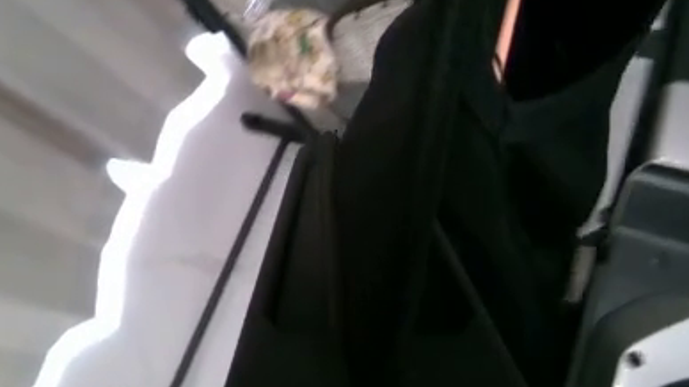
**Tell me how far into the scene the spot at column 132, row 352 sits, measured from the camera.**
Approximately 1.234 m.

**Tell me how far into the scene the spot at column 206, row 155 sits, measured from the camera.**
Approximately 1.366 m.

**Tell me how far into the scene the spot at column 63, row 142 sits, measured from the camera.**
Approximately 1.159 m.

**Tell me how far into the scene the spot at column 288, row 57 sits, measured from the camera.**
Approximately 0.803 m.

